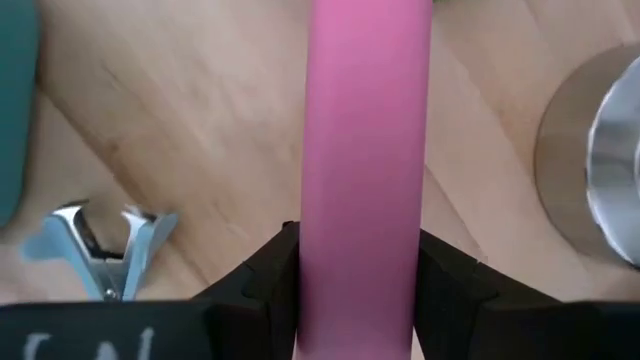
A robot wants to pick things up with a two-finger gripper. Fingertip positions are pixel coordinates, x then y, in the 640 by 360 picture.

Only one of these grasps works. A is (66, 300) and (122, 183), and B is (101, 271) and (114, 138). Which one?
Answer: A

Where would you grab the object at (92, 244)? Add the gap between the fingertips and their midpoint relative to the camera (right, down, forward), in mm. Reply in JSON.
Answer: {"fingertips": [[72, 180], [144, 311]], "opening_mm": 75, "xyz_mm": [-108, 33, 163]}

